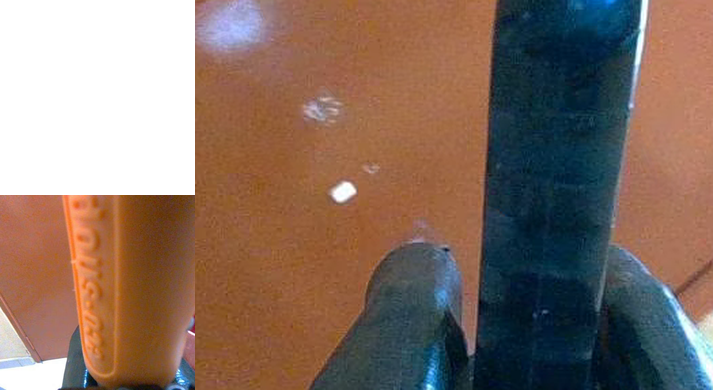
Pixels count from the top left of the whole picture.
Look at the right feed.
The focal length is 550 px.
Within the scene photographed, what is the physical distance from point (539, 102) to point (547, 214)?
0.47 inches

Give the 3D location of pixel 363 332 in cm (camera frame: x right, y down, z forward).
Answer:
(-1.1, 1.7, 6.8)

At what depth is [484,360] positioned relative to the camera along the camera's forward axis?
2.52 inches

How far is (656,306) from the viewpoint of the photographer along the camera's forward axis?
0.230ft

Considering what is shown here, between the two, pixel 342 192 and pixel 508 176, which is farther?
pixel 342 192

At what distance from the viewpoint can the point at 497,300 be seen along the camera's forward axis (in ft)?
0.202

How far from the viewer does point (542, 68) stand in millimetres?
57

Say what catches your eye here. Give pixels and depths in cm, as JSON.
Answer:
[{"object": "dustpan handle", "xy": [555, 143], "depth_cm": 5.8}]

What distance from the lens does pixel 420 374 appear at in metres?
0.061

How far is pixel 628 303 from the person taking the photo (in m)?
0.071

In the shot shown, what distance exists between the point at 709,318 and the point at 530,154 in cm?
76.1

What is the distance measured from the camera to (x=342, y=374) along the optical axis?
63 millimetres

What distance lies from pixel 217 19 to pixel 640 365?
91.6 cm

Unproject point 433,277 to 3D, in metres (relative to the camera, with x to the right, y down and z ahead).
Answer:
(-0.003, 0.012, 0.077)

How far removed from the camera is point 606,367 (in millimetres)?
69

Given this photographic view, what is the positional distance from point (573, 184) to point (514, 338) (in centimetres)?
1.9

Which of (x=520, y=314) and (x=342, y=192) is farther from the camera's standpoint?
(x=342, y=192)
